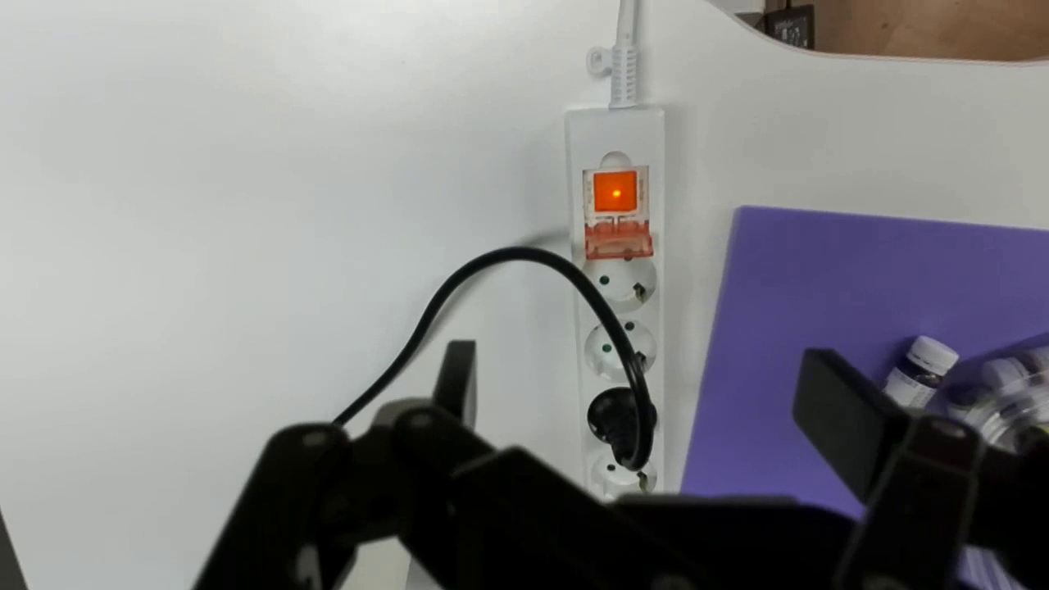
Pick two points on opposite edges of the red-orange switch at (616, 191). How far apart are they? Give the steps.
Real size ~ 2.1 cm
Edges: (593, 191), (636, 191)
Size in pixels = 636 - 593 = 43 px
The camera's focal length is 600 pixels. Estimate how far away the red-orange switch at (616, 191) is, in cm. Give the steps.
Depth = focal length * real size / size in pixels = 600 * 2.1 / 43 = 29.3 cm
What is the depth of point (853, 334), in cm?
36.2
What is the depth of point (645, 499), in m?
0.10
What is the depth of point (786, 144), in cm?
32.6
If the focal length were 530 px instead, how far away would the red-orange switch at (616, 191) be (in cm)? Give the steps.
Depth = focal length * real size / size in pixels = 530 * 2.1 / 43 = 25.9 cm
